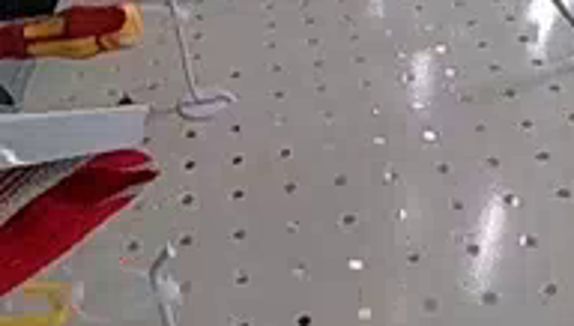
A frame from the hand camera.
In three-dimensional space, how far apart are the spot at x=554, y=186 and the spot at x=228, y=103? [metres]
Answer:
0.205
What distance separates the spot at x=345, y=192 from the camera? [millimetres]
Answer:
360
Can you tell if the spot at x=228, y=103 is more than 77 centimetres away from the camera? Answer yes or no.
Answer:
No.
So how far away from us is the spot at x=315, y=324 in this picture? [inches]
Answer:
11.9
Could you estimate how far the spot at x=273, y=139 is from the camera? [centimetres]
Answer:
39.9
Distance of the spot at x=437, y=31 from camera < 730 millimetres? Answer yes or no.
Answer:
Yes.
